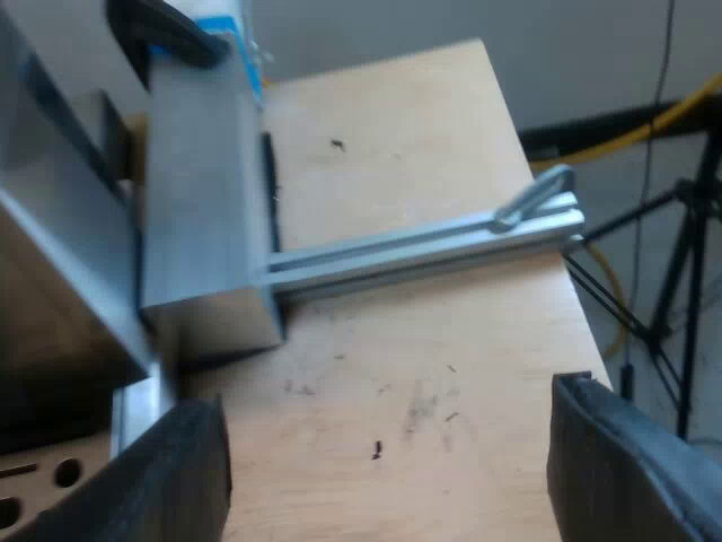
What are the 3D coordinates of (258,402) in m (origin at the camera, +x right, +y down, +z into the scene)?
(-0.081, 0.086, 0.497)

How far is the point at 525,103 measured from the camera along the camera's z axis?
1.404m

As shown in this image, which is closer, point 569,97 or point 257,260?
point 257,260

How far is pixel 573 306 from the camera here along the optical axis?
500 mm

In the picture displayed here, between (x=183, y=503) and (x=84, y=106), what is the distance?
1.946 ft

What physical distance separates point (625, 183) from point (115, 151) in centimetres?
123.2

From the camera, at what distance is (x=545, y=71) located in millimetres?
1346

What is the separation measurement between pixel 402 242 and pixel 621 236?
106.0 centimetres

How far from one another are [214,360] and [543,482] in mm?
250

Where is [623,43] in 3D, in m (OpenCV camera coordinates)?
(0.477, -0.454, 1.315)

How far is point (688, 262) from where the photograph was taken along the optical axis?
1031mm

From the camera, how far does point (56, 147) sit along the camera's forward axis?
0.407 metres

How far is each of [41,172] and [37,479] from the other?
7.50 inches

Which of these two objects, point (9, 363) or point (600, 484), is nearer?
point (600, 484)

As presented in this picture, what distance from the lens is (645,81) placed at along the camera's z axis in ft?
4.596

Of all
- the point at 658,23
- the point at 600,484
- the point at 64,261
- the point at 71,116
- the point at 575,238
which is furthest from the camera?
the point at 658,23

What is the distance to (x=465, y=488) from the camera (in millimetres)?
439

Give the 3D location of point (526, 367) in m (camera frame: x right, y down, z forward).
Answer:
(0.108, 0.058, 0.479)

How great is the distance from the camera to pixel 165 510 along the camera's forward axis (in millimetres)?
85

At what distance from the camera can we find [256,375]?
0.509 metres

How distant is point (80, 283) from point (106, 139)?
0.241 m

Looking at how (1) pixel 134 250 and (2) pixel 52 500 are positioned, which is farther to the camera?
(1) pixel 134 250

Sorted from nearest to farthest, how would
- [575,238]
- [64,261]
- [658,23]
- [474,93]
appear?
1. [64,261]
2. [575,238]
3. [474,93]
4. [658,23]
